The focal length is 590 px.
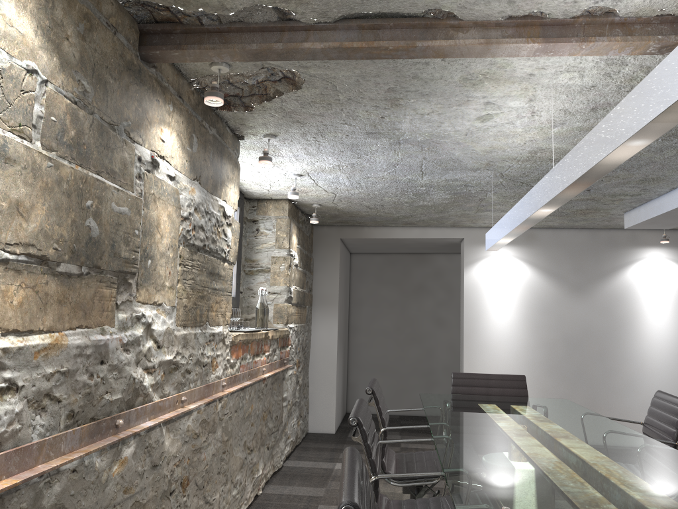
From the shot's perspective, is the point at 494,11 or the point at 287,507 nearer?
the point at 494,11

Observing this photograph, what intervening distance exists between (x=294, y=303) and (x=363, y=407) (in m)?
2.86

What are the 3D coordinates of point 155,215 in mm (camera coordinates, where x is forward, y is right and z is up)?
(2162, -677, 143)

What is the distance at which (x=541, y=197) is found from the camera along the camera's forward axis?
2341 mm

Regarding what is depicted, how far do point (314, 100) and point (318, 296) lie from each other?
3675 mm

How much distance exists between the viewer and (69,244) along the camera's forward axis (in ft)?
5.20

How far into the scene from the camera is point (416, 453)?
10.7 ft

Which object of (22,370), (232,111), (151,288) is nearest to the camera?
(22,370)

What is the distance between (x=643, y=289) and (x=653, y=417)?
319cm

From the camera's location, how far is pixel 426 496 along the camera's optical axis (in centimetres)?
392

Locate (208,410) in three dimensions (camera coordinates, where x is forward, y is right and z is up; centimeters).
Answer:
(276, -61, -73)

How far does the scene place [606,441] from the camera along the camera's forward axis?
2329 mm

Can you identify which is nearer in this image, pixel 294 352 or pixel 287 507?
pixel 287 507

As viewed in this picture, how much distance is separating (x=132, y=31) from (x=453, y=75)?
4.00 feet

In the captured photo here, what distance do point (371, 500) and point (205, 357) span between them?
1.57 metres

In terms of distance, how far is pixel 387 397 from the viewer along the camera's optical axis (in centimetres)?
732

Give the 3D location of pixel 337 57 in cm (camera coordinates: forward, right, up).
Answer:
(203, -1, 68)

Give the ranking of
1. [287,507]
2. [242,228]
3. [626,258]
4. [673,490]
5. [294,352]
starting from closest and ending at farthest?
[673,490], [287,507], [242,228], [294,352], [626,258]

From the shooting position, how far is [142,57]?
208 centimetres

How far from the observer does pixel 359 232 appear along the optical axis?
20.4 ft

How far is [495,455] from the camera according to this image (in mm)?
2030

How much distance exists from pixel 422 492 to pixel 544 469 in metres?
1.12
